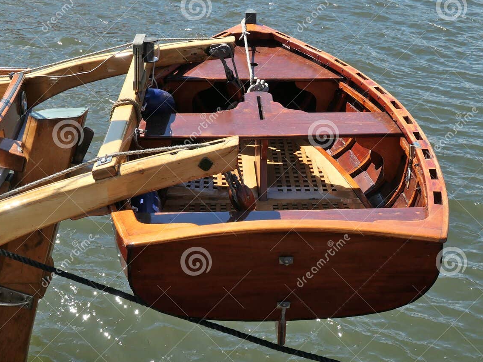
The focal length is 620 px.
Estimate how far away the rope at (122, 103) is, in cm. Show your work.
Edge pixels: (110, 111), (141, 109)
Real size ≈ 20.5 cm
Apparent size = sqrt((141 - 110)^2 + (111 - 109)^2) = 31 px
Depth = focal length * real size / apparent size = 620 * 20.5 / 31 = 410.0 cm
